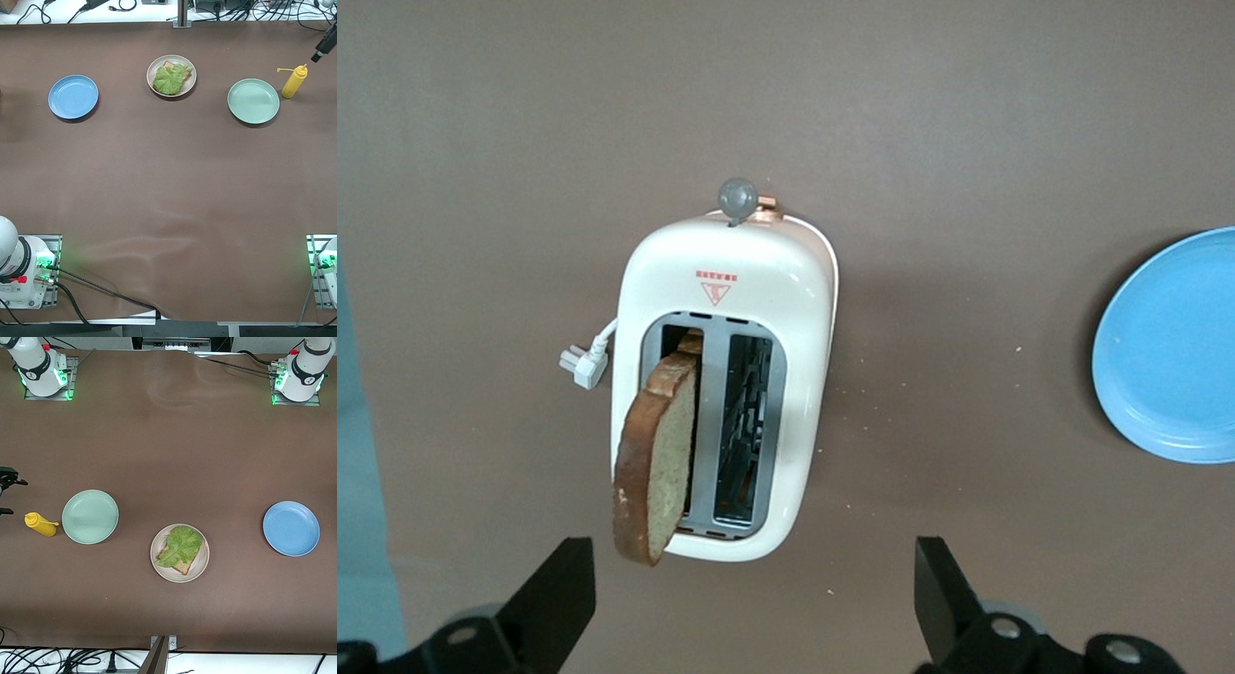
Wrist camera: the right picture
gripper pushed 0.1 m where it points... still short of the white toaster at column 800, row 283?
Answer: yes
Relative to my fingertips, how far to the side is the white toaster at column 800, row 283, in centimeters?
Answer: Roughly 1.6 cm to the right.
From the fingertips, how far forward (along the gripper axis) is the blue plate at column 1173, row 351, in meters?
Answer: 0.297 m in the pointing direction.
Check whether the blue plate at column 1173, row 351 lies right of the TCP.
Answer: yes
